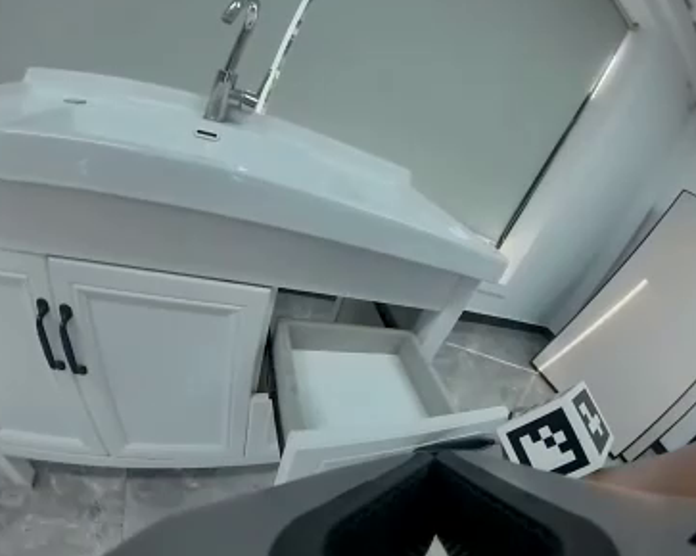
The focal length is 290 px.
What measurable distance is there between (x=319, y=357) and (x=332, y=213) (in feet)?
0.90

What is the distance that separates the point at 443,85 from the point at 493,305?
160.9 centimetres

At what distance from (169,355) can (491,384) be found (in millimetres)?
1638

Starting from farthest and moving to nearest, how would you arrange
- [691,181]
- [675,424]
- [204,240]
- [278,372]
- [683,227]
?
[691,181]
[683,227]
[675,424]
[278,372]
[204,240]

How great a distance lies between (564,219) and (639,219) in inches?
39.76

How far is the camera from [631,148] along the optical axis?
148.6 cm

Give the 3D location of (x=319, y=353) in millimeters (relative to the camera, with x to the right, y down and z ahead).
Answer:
(-54, 134, 518)

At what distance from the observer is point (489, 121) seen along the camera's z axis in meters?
1.58

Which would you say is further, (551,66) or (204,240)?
(551,66)

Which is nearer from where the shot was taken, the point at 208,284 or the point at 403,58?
the point at 208,284

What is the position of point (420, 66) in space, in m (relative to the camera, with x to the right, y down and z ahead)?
(0.320, -1.148, 1.373)

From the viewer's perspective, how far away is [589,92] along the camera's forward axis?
1482 mm

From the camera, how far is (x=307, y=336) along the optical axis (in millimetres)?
499

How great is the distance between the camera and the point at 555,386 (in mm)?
1635

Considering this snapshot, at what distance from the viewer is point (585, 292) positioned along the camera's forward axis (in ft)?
7.09

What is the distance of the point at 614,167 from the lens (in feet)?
5.13

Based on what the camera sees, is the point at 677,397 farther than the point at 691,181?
No

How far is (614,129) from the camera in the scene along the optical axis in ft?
4.61

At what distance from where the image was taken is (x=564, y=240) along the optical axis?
73.73 inches

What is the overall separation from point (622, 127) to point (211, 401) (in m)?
2.69

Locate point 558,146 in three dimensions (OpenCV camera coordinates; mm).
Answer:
(1477, -1042, 1703)

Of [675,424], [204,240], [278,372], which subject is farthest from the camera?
[675,424]

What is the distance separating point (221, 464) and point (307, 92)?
5.089ft
